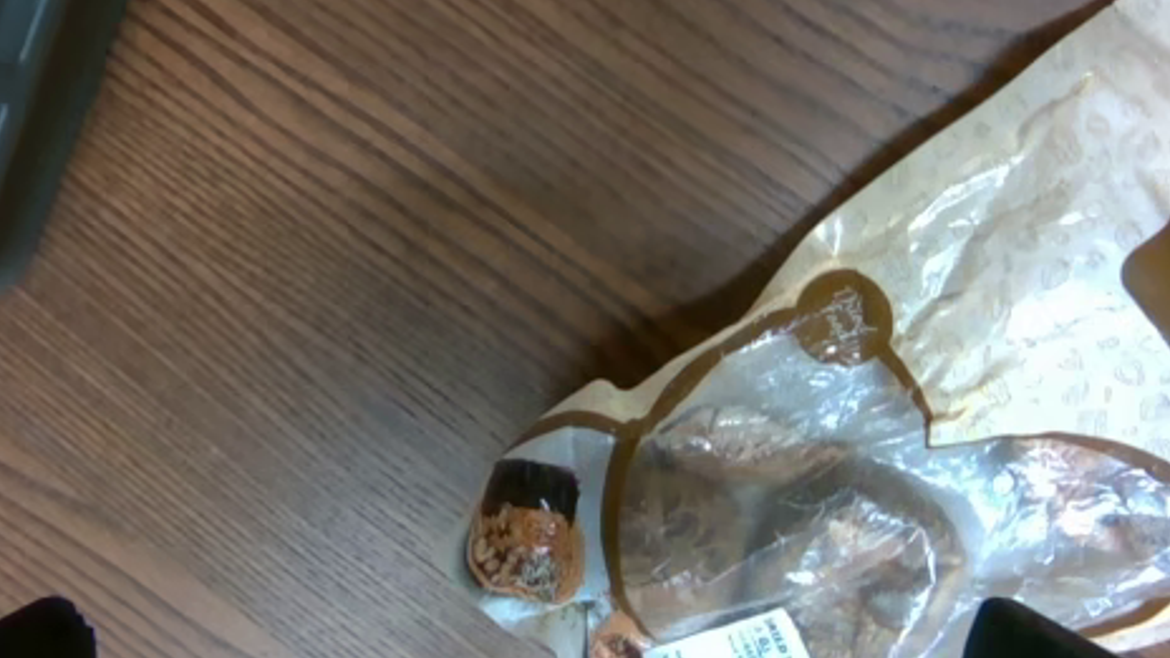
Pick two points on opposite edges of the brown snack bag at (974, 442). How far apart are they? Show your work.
Physical size ~ 13.2 cm
Endpoints: (817, 227), (1123, 647)
Size in the image = sqrt((1123 - 817)**2 + (647 - 227)**2) = 520 px
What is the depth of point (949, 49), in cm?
19.2
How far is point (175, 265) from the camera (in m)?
0.244
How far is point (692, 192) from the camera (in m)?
0.211
